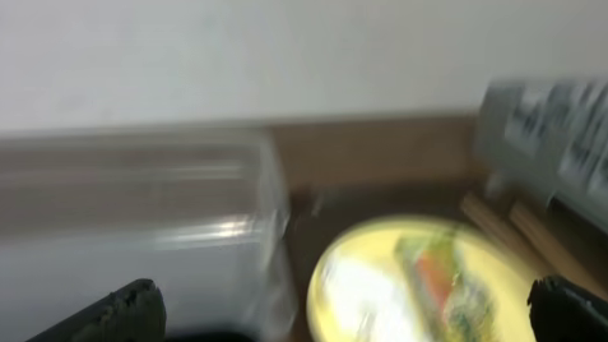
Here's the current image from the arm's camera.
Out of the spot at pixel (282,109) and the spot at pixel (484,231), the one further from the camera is the spot at pixel (282,109).
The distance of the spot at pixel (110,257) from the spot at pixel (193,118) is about 275 millimetres.
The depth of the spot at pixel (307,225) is 410 millimetres.
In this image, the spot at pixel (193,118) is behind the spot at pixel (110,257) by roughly 234 millimetres.
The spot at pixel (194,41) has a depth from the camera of 542 millimetres.
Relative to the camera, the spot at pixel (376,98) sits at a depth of 649 millimetres.
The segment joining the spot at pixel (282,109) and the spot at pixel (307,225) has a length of 255 millimetres.
